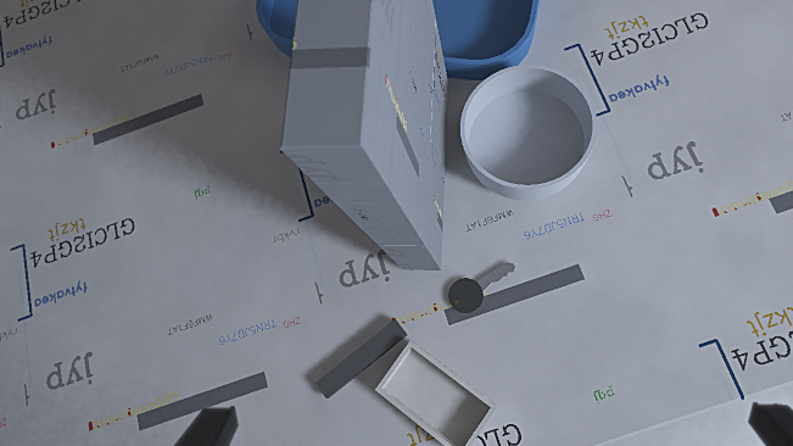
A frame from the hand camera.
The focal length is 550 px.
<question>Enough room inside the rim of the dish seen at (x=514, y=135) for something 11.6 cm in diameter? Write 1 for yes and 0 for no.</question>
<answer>0</answer>
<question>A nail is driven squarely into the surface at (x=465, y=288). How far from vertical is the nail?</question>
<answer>~0 degrees</answer>
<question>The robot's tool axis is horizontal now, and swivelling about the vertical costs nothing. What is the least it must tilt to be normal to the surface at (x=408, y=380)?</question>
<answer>~90 degrees</answer>
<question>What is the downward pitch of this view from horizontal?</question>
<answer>~72 degrees</answer>
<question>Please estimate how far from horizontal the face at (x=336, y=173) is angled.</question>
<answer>~90 degrees</answer>
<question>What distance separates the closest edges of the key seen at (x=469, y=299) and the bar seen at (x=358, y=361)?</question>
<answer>~3.5 cm</answer>
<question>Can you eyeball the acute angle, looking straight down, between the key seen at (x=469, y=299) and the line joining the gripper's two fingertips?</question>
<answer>~40 degrees</answer>
